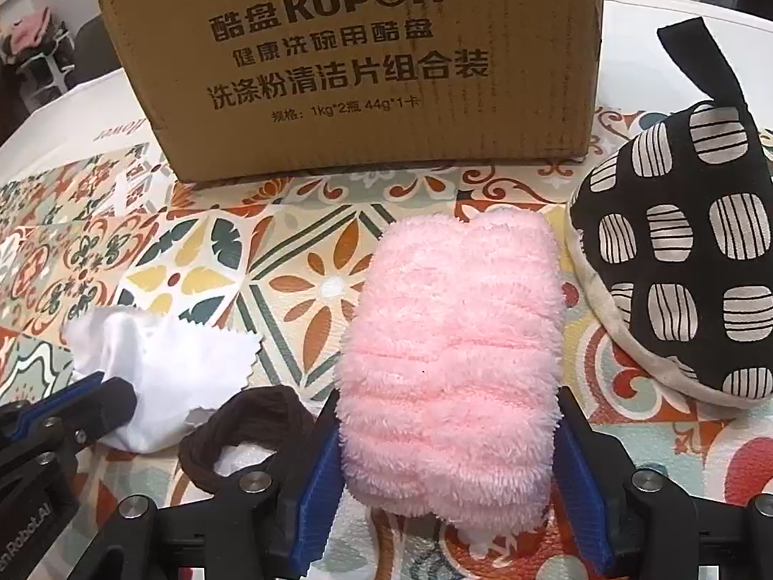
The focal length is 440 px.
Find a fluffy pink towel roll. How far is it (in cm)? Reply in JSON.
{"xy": [451, 348], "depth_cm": 9.7}
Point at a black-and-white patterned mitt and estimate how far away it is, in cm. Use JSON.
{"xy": [691, 256], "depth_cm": 10.9}
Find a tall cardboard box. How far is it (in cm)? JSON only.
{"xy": [373, 37], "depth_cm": 15.5}
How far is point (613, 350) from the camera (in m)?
0.143
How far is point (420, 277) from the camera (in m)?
0.110
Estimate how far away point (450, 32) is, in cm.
15.2
